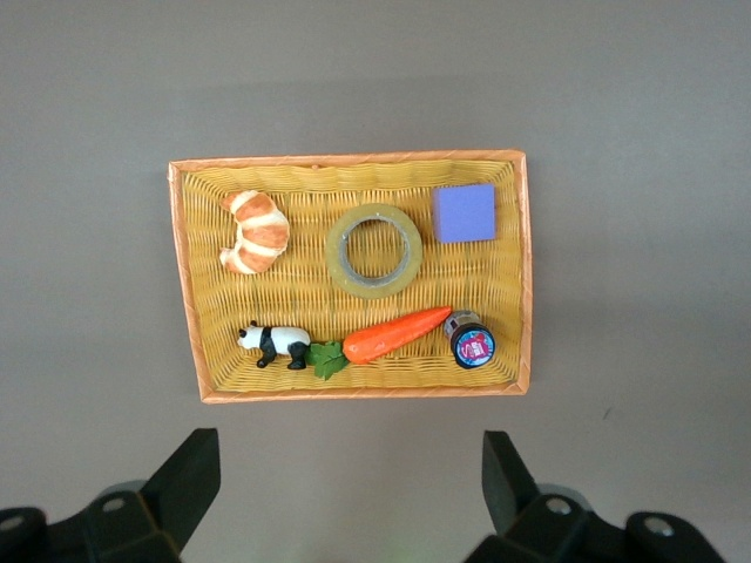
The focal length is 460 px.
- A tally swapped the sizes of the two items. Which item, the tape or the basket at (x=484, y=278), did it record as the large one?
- The tape.
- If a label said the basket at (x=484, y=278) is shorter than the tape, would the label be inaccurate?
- Yes.
